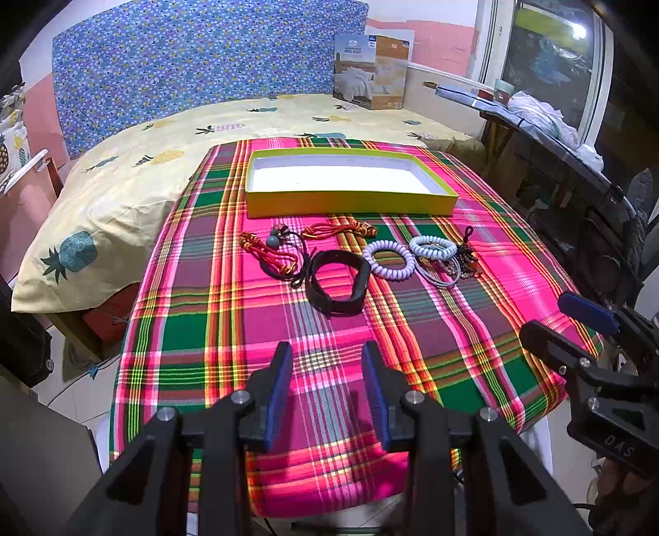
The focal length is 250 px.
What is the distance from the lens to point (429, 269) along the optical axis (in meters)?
0.25

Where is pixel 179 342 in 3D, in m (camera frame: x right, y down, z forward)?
(-0.111, 0.044, 0.166)

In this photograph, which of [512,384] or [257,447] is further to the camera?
[512,384]

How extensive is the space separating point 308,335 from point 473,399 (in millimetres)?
139

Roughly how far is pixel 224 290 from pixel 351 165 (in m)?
0.31

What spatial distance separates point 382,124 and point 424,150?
620 mm

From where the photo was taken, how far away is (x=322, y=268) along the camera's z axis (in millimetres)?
233

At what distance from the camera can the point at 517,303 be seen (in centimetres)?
22.4

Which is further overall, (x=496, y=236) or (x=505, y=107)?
(x=505, y=107)

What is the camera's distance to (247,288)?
8.23 inches

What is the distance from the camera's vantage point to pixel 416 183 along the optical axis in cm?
38.2

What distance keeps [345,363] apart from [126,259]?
562mm

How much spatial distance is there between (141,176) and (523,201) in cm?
172.0

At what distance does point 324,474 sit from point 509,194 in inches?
59.80

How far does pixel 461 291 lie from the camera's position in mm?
231

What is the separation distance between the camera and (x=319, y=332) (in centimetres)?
18.8

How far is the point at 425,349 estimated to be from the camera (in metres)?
0.18

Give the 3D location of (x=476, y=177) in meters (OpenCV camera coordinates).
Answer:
(0.337, -0.237, 0.461)

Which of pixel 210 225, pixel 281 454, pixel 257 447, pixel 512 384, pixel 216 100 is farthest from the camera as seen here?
pixel 216 100

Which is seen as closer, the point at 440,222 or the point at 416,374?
the point at 416,374

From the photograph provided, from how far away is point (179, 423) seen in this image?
0.206ft

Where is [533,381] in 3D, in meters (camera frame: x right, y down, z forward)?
(0.191, 0.090, 0.161)

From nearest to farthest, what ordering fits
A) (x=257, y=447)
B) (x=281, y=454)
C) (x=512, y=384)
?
1. (x=257, y=447)
2. (x=281, y=454)
3. (x=512, y=384)
